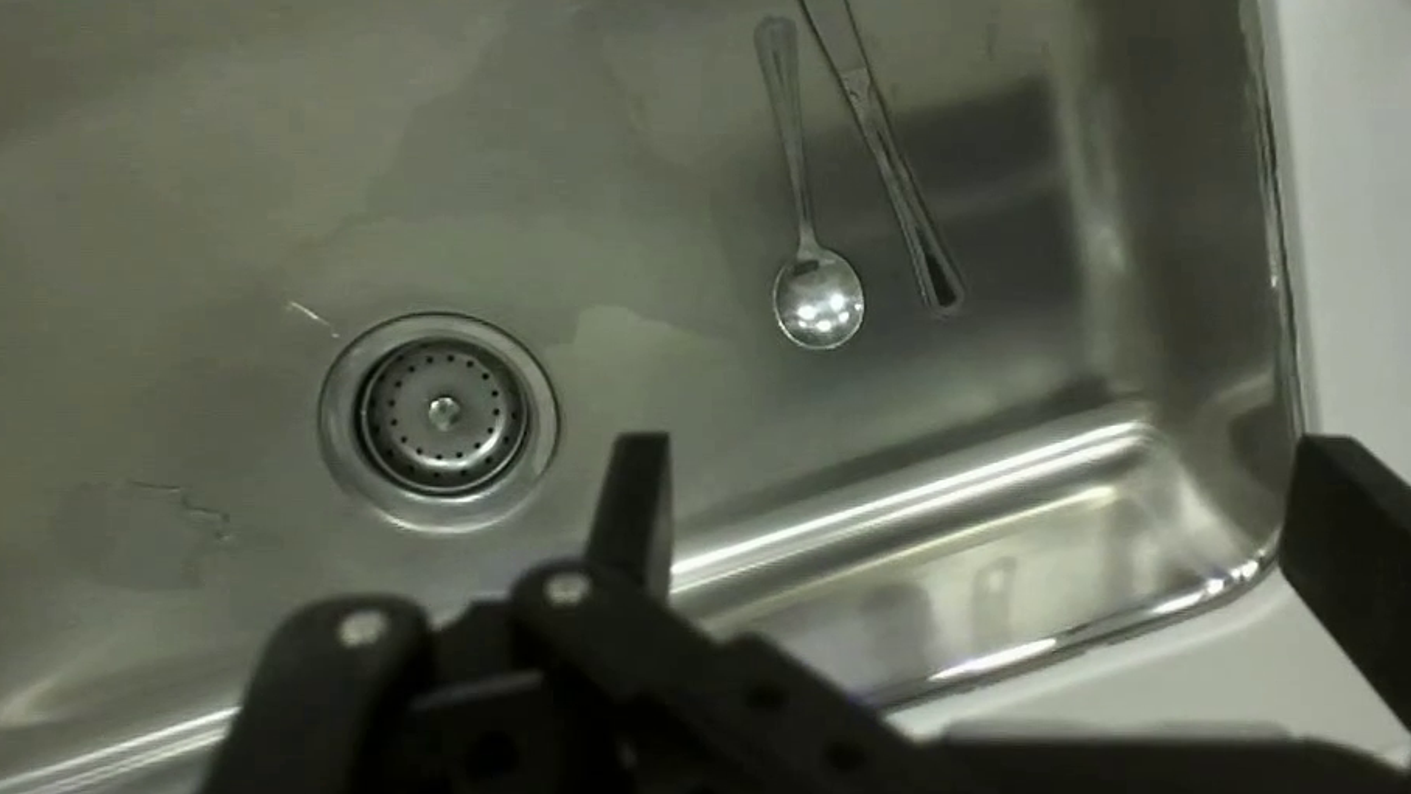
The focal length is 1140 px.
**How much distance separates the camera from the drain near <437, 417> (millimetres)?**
~553mm

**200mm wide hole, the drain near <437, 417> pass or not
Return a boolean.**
true

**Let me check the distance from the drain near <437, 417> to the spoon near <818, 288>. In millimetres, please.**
~195mm

